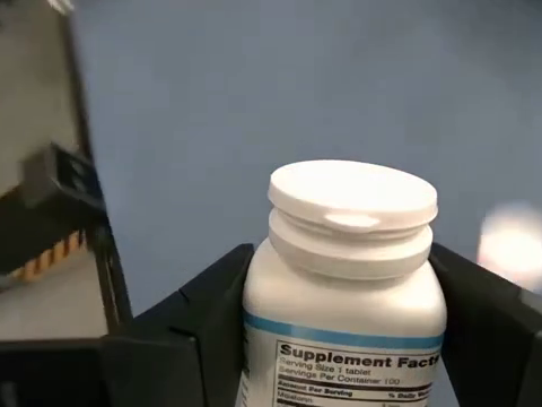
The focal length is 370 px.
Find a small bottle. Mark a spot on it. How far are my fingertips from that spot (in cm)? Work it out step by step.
Where the fingertips would meet: pixel (346, 263), depth ≈ 10.9 cm
Small bottle: pixel (344, 311), depth ≈ 7.9 cm
Forward = object depth - fingertip depth = 7.9 - 10.9 = -3.0 cm
Right of the fingertips ≈ -0.3 cm
Down from the fingertips ≈ 0.5 cm
Distance = √(forward² + right² + down²) = √((-3.0)² + (-0.3)² + 0.5²) = 3.1 cm
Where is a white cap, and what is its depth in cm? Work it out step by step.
Position in the image: (355, 197)
Edges: (269, 196), (436, 196)
Apparent span = 436 - 269 = 167 px
Actual span ≈ 4.0 cm
Distance = focal length · actual span / apparent span = 370 · 4.0 / 167 = 8.9 cm
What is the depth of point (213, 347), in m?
0.067
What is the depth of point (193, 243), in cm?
26.1
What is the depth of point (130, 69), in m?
0.370
